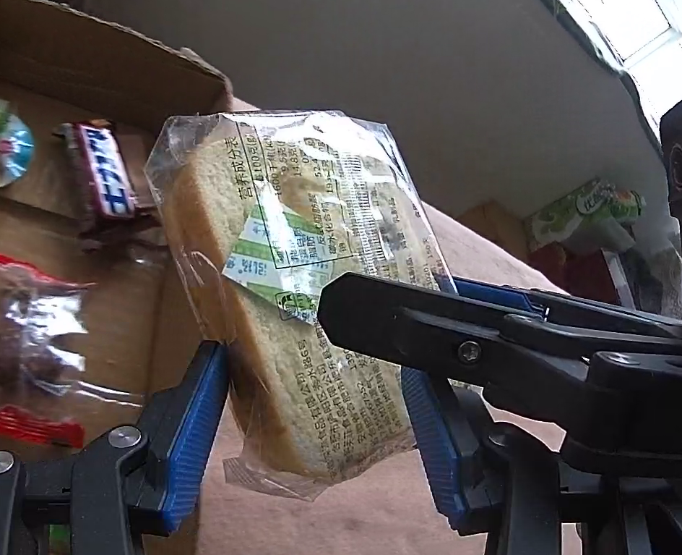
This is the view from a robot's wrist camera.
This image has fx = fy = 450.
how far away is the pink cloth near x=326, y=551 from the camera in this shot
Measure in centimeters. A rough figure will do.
22
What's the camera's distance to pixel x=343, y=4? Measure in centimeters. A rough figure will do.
62
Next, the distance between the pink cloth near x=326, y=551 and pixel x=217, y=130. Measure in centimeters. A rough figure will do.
23
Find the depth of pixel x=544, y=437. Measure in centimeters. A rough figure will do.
39
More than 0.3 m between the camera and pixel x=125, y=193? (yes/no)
no
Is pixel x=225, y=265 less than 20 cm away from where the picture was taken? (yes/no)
yes
